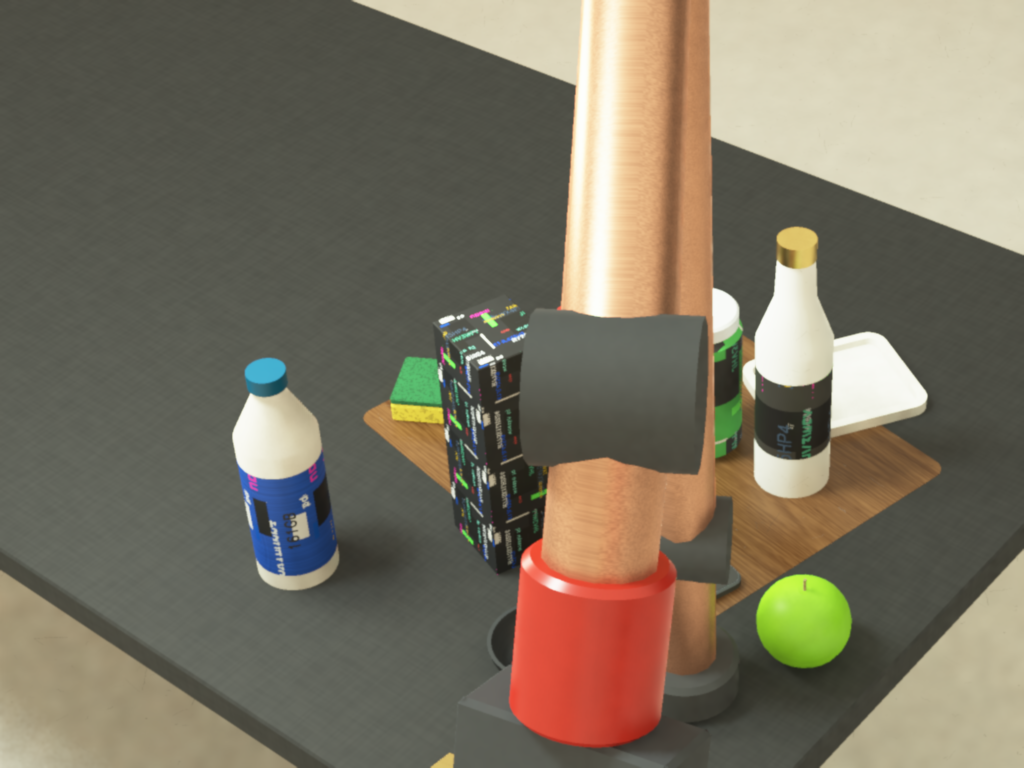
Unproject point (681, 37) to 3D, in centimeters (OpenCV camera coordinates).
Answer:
(7.0, -14.3, 87.4)

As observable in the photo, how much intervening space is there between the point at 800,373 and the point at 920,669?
1.007 metres

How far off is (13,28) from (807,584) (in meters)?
1.282

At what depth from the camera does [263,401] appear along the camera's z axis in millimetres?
1552

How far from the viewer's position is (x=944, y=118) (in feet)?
11.365

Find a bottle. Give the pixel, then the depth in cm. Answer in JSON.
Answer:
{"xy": [793, 376], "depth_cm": 161.3}

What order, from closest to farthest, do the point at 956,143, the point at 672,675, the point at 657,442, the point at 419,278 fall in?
the point at 657,442 < the point at 672,675 < the point at 419,278 < the point at 956,143

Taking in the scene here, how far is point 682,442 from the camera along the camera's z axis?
77.6cm

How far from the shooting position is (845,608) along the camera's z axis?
152.4 centimetres

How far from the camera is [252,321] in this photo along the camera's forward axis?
1.923 meters

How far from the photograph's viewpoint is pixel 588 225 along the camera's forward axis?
0.821m

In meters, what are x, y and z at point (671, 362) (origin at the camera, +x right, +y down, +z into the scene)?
(0.058, -0.008, 0.774)

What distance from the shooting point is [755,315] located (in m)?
1.882

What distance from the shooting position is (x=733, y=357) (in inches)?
65.83

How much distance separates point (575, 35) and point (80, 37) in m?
1.533

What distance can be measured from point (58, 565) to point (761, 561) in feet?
1.824

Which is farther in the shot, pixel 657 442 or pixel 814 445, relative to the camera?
pixel 814 445

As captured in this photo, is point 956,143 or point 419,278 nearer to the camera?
point 419,278
